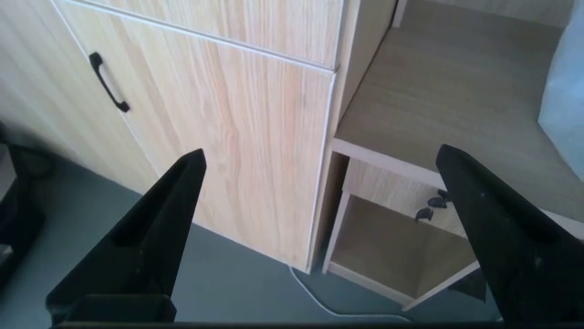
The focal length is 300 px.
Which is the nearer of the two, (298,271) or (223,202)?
(223,202)

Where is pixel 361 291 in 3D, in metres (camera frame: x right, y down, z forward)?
(0.209, 0.380, 0.991)

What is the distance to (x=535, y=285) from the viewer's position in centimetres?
8.0

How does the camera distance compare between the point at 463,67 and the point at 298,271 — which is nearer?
the point at 463,67

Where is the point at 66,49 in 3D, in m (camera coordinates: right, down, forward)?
(-0.415, -0.224, 0.526)

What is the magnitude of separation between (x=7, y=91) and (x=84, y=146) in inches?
8.96

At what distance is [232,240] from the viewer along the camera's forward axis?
105.6cm

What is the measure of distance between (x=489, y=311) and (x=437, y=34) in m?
0.896

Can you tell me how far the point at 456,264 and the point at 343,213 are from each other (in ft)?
0.962

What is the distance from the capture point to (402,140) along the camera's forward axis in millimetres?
431

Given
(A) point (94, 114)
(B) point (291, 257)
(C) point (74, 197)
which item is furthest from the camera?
(C) point (74, 197)

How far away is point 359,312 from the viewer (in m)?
0.957

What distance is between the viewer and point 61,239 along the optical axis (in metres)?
1.034

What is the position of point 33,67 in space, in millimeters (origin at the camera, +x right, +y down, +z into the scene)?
(-568, -232, 630)

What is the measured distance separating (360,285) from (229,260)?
1.464ft

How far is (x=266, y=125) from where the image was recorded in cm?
45.9

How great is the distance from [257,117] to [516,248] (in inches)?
15.85

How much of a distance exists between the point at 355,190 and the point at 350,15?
0.989 ft

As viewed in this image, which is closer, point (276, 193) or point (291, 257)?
point (276, 193)

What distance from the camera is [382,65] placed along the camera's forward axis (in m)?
0.525

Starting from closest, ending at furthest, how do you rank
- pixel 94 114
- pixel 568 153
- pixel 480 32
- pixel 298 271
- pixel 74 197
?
pixel 568 153 → pixel 480 32 → pixel 94 114 → pixel 298 271 → pixel 74 197

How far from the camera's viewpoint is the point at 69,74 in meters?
0.588

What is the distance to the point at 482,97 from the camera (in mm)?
486
